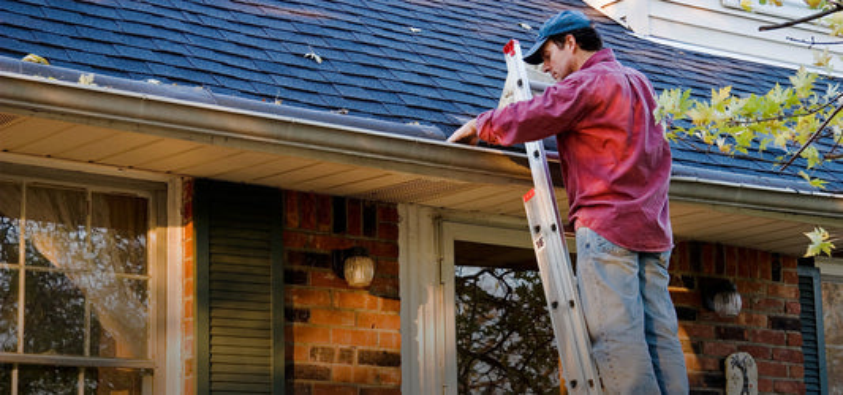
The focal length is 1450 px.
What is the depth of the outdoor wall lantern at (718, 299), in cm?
798.4
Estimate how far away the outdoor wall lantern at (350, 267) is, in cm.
669.1
